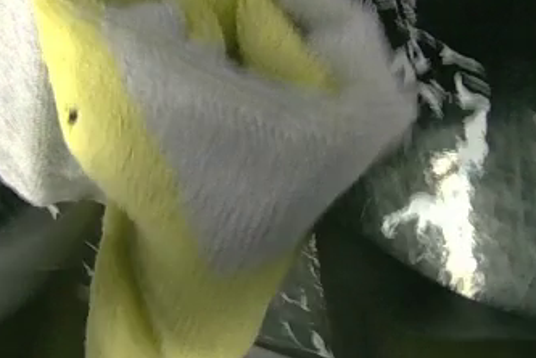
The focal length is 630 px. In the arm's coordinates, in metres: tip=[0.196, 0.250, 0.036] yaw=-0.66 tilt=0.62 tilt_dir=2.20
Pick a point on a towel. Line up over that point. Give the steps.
Towel: at (131, 50)
Going straight down, the gripper lands at: (253, 130)
Offset right in the picture ≈ 0.002 m
Offset up in the picture ≈ 0.053 m
Picture right, in the arm's axes = (cos(yaw), sin(yaw)) = (cos(-0.66), sin(-0.66)) = (0.790, -0.613)
Picture up, in the arm's axes = (-sin(yaw), cos(yaw)) = (0.613, 0.790)
Move = offset right × picture right + offset up × picture up = 0.002 × (0.790, -0.613) + 0.053 × (0.613, 0.790) = (0.034, 0.041) m
Goal = tip + move = (0.196, 0.250) + (0.034, 0.041) = (0.230, 0.291) m
Length of the move = √(0.034² + 0.041²) = 0.053 m
Lined up before moving (within 0.02 m)? 0.053 ≥ 0.02, so no
